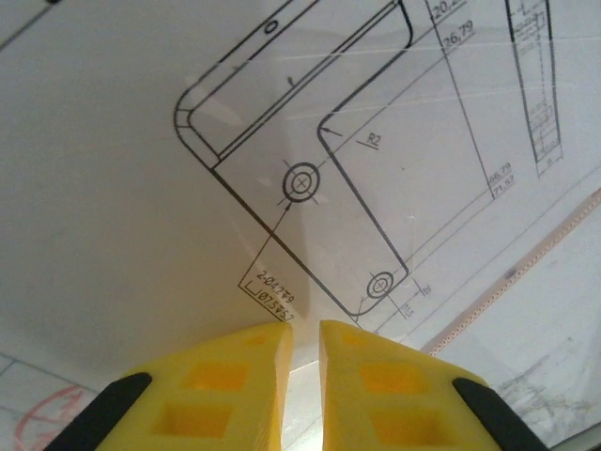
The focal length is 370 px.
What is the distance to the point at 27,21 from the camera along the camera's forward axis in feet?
0.156

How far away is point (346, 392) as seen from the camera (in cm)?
6.0

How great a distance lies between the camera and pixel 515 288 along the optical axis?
133 mm

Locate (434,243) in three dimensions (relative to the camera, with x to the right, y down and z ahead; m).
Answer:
(0.038, 0.006, 0.102)

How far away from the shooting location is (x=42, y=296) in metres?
0.064

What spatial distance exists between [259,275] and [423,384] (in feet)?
0.129

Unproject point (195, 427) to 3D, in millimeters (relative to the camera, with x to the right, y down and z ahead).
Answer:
(-17, 34, 61)

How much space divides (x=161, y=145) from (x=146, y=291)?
0.097 ft

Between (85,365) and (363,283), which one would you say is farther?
(363,283)

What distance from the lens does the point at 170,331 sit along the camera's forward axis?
79 millimetres

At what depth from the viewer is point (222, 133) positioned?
0.213 feet

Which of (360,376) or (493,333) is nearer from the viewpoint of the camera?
(360,376)

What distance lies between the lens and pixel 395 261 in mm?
99

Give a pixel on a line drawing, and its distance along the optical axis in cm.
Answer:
(310, 168), 7.5 cm

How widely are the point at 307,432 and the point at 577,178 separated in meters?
0.120

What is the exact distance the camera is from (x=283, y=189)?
2.95 inches

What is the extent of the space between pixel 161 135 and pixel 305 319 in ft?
0.187

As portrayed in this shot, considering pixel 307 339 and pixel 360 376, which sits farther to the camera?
pixel 307 339
